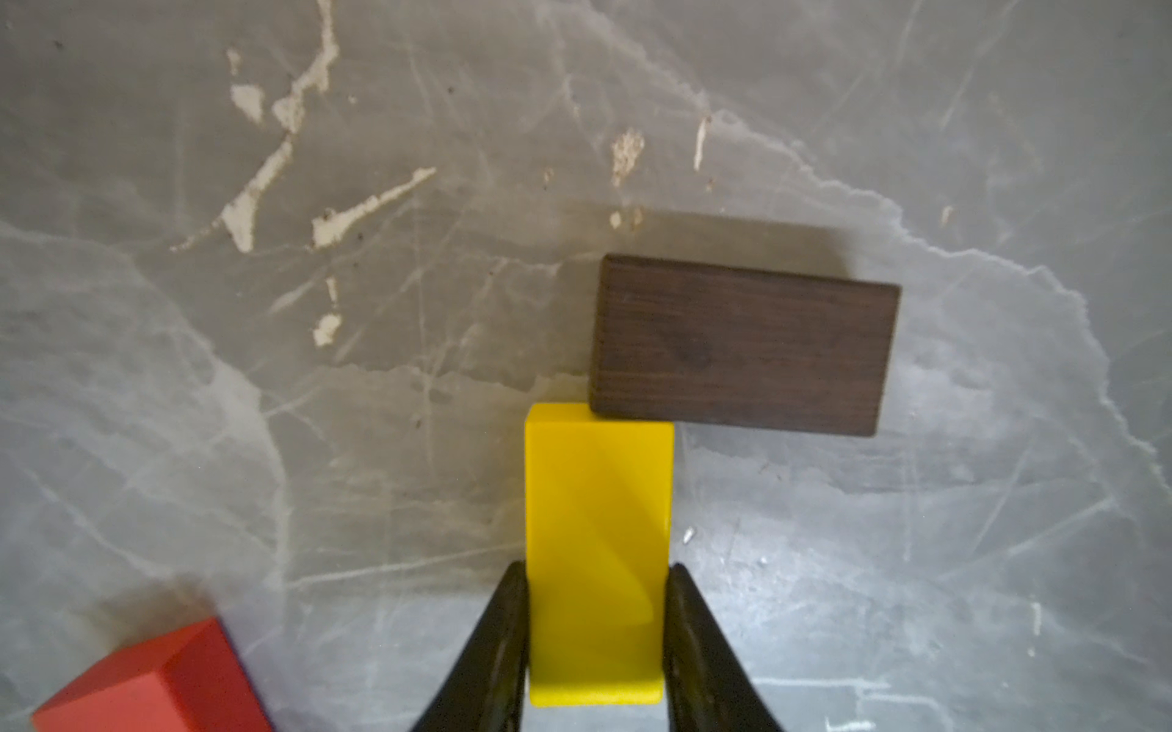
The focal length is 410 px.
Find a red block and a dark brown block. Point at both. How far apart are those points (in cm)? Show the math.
Red block: pixel (151, 685), depth ≈ 8.6 cm
Dark brown block: pixel (742, 345), depth ≈ 8.1 cm
Offset across the image ≈ 13.9 cm
Depth offset = 8.6 − 8.1 = 0.5 cm
Total distance = √(offset across the image² + depth offset²) = √(13.9² + 0.5²) = 13.9 cm
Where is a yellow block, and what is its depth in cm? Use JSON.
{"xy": [596, 551], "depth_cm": 8.4}
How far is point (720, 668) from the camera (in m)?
0.065
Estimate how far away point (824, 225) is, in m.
0.092
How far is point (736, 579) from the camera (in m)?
0.103
